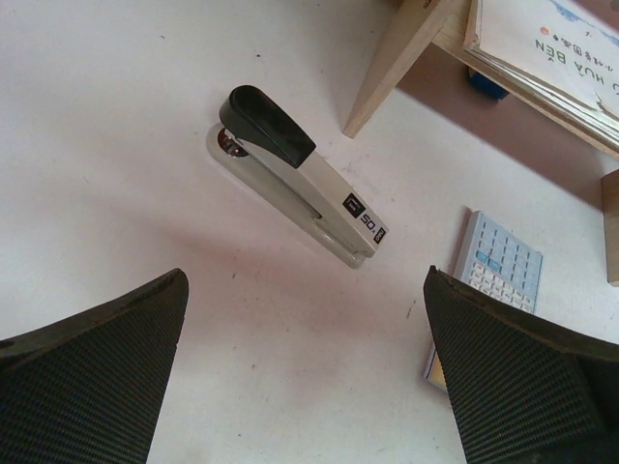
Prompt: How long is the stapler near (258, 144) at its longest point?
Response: 5.6 inches.

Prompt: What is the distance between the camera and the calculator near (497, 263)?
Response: 12.9 inches.

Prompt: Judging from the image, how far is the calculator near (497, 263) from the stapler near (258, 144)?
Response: 8.9 inches.

